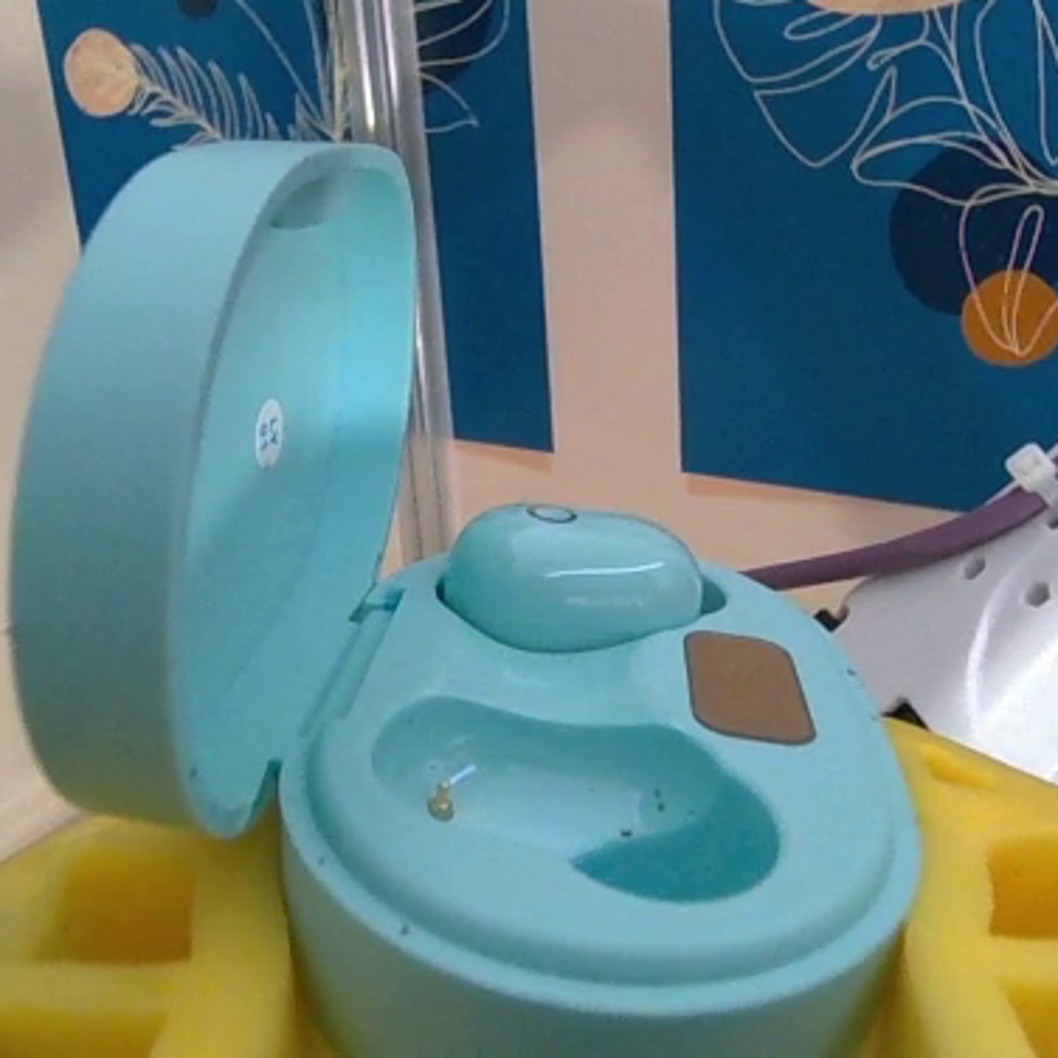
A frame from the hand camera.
[INFO] the small light-blue plastic earbud length (m): 0.021
[INFO] the light blue charging case depth value (m): 0.075
[INFO] the small light-blue plastic earbud distance to camera (m): 0.088
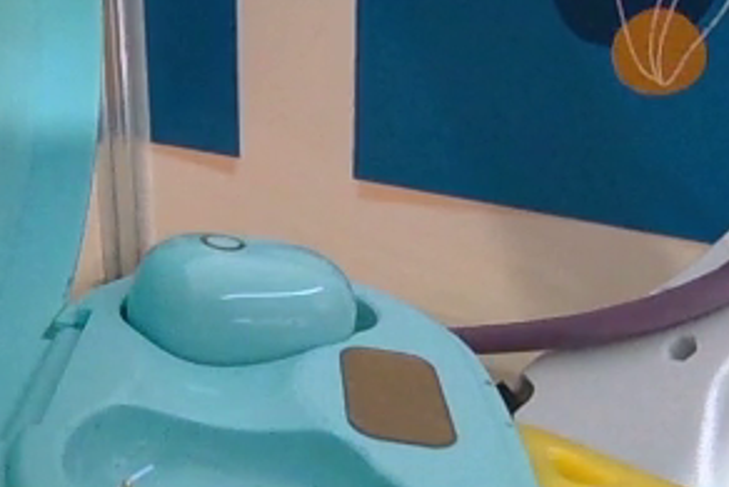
[INFO] the light-blue charging case depth value (m): 0.068
[INFO] the small light-blue plastic earbud distance to camera (m): 0.083
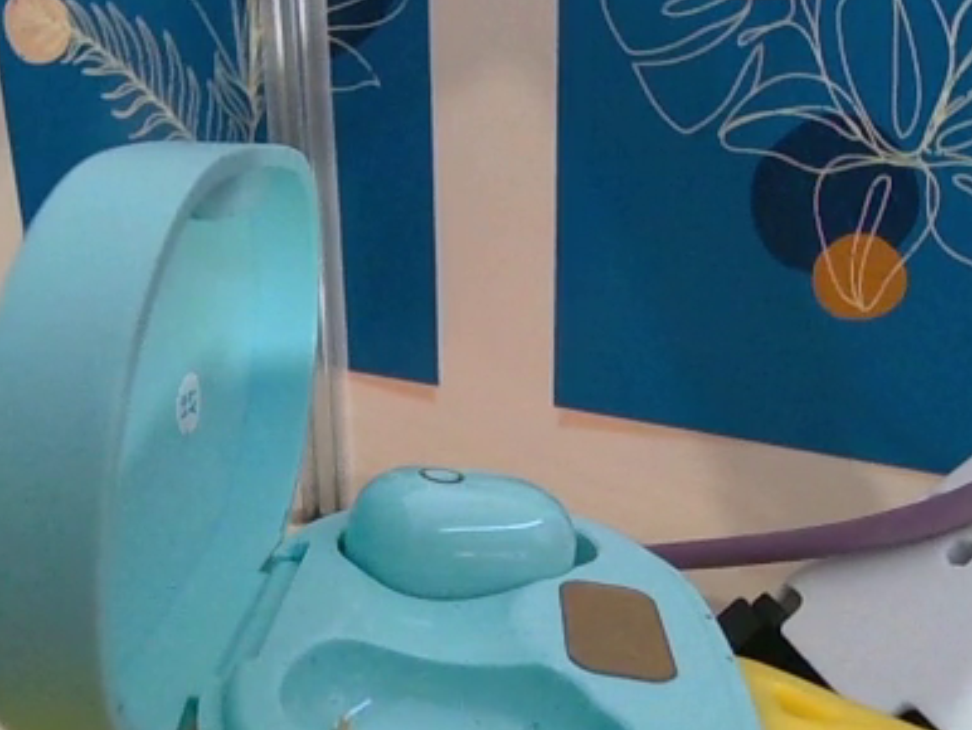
[INFO] the small light-blue plastic earbud depth value (m): 0.088
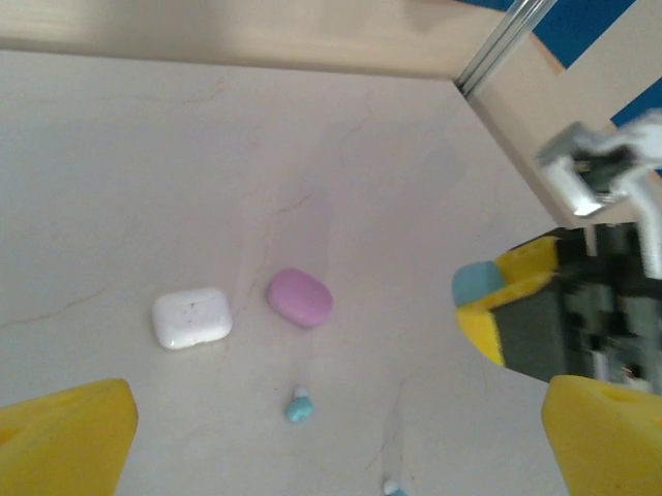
[INFO] the pink case depth value (m): 0.356
